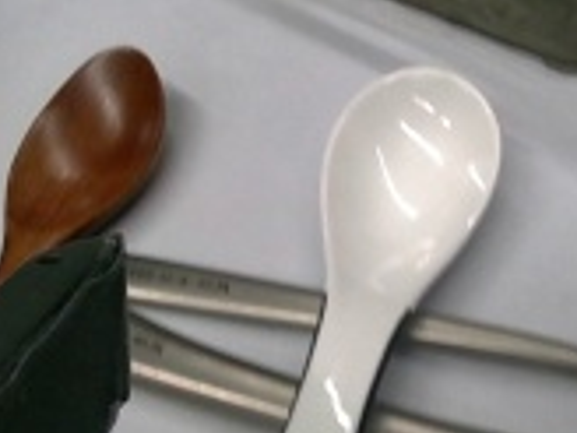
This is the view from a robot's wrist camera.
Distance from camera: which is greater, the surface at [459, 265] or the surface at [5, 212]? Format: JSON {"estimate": "surface at [5, 212]"}
